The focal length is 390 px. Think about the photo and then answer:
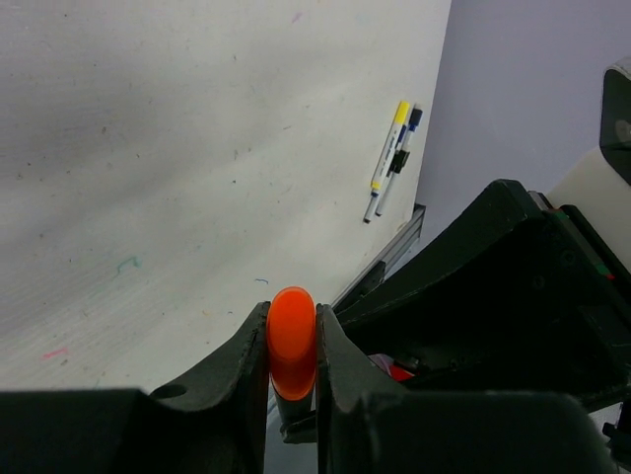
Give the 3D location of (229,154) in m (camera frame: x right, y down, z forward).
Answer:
(-0.067, -0.062, 0.280)

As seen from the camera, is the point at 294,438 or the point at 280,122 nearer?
the point at 294,438

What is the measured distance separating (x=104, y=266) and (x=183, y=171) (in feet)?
0.25

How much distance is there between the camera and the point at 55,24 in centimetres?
16.4

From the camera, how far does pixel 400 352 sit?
17.5 cm

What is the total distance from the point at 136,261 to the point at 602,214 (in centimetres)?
24.1

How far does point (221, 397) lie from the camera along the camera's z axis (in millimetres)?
65

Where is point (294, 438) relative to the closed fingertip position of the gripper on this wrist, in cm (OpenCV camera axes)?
(-0.3, 5.5, 0.4)

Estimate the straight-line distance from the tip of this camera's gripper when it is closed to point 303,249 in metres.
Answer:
0.28

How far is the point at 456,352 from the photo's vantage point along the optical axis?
166mm

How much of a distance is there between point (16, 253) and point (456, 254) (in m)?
0.20

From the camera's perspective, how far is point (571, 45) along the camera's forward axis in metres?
0.54

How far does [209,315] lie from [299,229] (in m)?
0.13

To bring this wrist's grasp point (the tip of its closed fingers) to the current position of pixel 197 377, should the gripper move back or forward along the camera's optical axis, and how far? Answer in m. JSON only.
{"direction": "back", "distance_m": 0.070}

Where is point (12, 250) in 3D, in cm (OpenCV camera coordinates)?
(-14.5, 0.5, 17.9)

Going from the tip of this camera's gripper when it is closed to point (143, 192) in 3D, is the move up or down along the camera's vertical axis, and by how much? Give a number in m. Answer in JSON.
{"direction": "up", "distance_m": 0.053}

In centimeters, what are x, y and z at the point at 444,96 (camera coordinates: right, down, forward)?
(21.3, -25.0, 66.6)

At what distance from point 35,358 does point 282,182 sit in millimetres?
219

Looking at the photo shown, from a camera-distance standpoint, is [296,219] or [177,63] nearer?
[177,63]

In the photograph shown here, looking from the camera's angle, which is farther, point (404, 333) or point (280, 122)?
point (280, 122)

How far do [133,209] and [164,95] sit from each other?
6.9 cm

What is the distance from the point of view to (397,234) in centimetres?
72.0

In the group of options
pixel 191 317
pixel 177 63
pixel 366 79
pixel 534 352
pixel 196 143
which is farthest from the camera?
pixel 366 79

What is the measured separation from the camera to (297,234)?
403 millimetres

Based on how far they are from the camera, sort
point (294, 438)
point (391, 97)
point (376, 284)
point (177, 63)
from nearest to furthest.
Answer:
point (294, 438), point (177, 63), point (391, 97), point (376, 284)

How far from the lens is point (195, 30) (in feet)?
0.73

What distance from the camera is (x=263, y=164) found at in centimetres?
31.7
